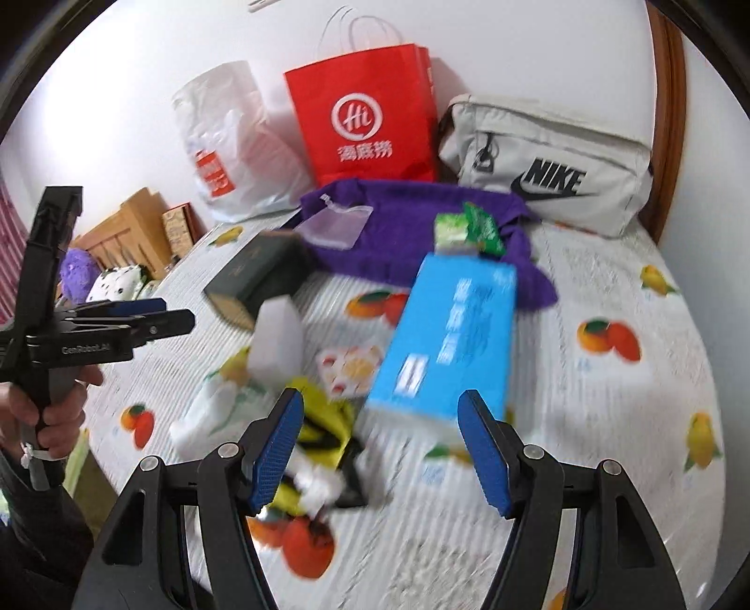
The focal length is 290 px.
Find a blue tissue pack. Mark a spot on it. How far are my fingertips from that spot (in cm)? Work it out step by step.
Where the fingertips would meet: at (383, 398), depth ≈ 12.9 cm
Blue tissue pack: at (451, 339), depth ≈ 19.4 cm
Ahead = object depth − fingertip depth = 19.4 − 12.9 = 6.5 cm
Right of the fingertips ≈ 4.7 cm
Down from the fingertips ≈ -2.2 cm
Total distance = √(ahead² + right² + down²) = √(6.5² + 4.7² + (-2.2)²) = 8.3 cm
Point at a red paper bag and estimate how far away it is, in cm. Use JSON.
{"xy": [365, 109], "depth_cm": 37.4}
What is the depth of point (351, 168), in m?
0.468
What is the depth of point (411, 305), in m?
0.227
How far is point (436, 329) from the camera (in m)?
0.203
